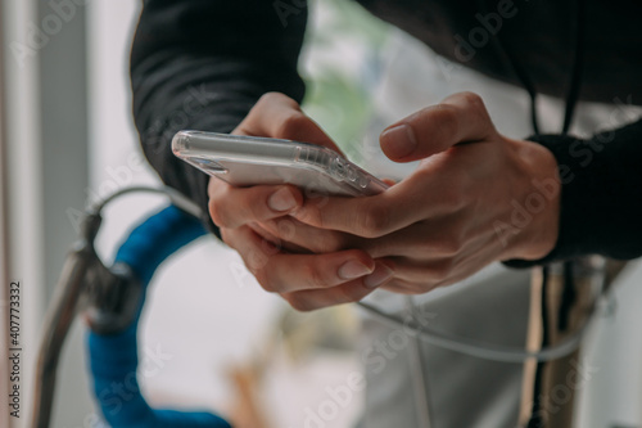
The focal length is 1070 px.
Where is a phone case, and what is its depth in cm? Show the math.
Pixel: (272, 162)
Edge pixels: (172, 144), (385, 185)
Span in pixels = sqrt((385 - 172)^2 + (185 - 144)^2) = 217 px
Real span ≈ 12.2 cm
Distance = focal length * real span / span in pixels = 1070 * 12.2 / 217 = 60.2 cm
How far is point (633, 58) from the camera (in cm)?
79.0
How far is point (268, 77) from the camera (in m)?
0.806
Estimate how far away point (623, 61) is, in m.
0.798
